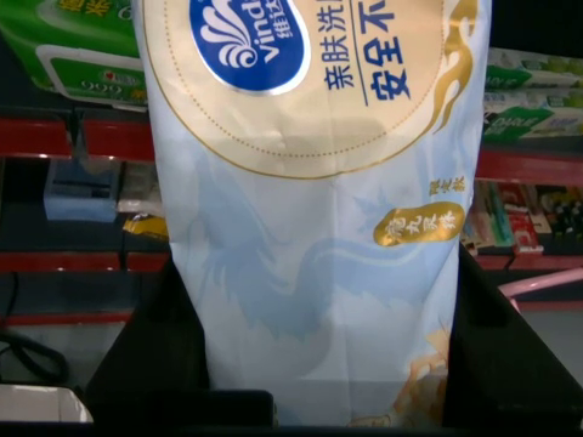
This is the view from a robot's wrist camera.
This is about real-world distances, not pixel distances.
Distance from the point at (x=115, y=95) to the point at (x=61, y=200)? Approximately 44.9 cm.
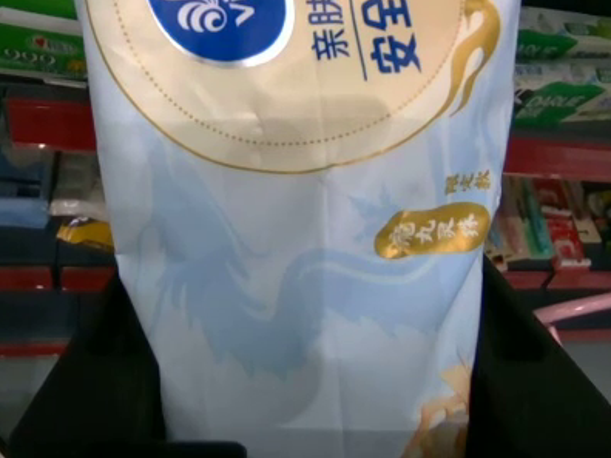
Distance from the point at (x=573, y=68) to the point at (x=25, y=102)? Approximately 44.6 cm.
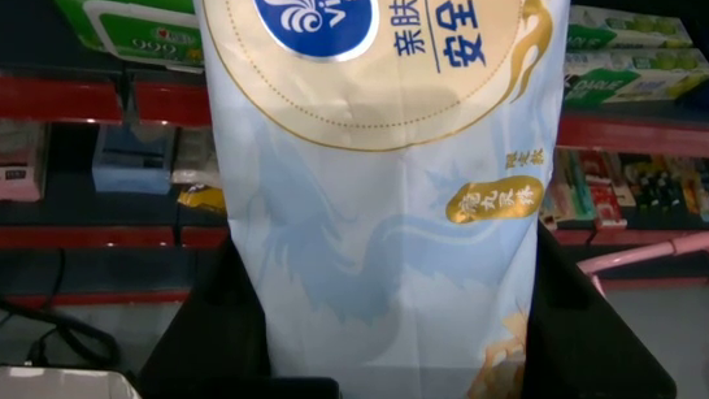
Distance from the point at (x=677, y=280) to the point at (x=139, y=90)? Approximately 157.3 cm.
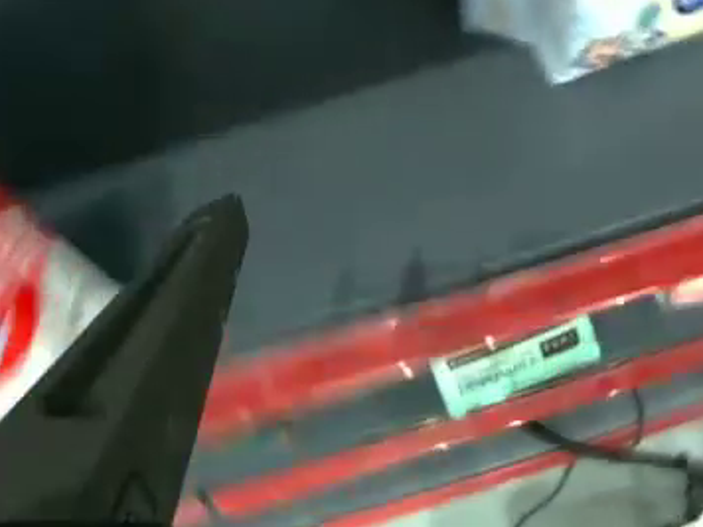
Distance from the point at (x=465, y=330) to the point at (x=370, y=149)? Approximately 11.8 cm.
